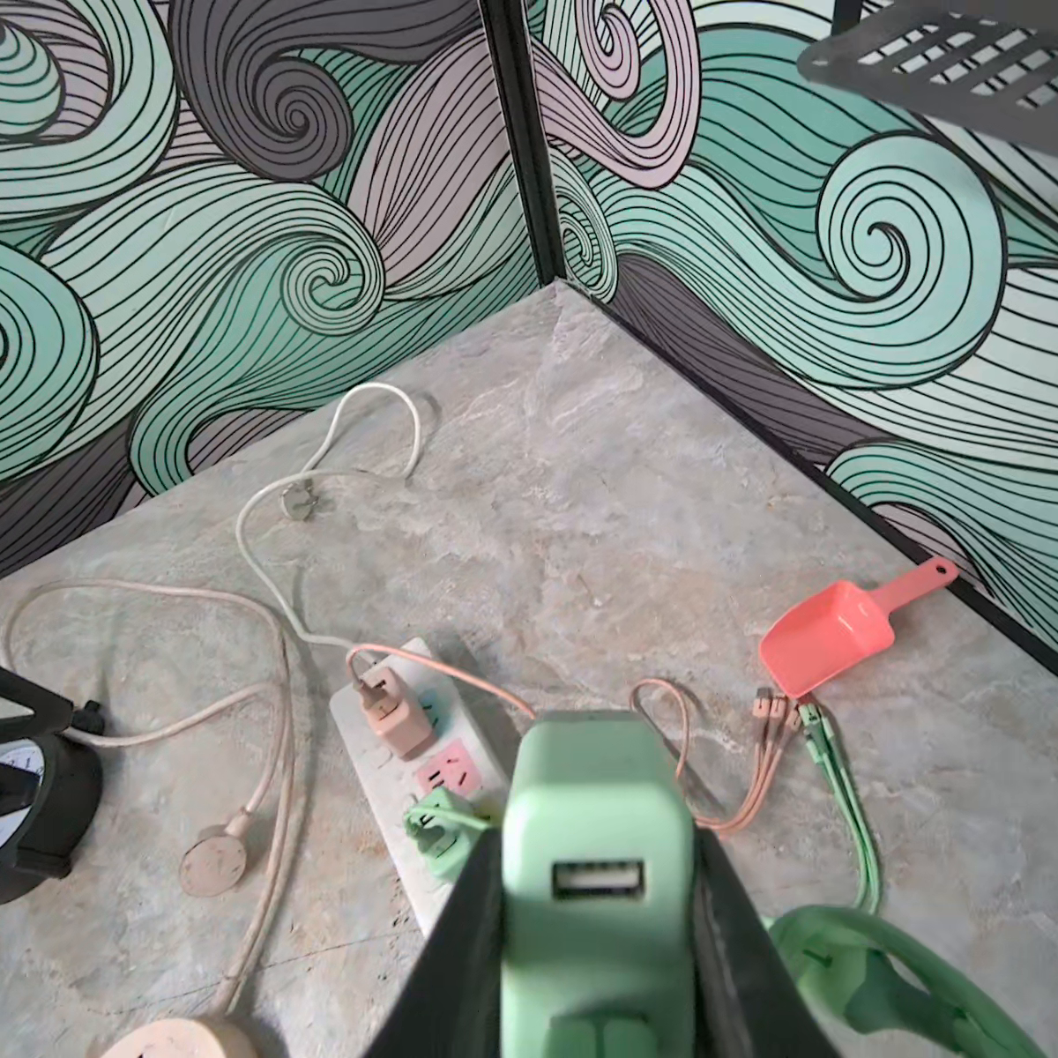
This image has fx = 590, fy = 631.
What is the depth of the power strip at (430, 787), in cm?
36.5
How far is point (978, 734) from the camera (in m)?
0.385
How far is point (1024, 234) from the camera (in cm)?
32.5
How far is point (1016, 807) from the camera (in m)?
0.359
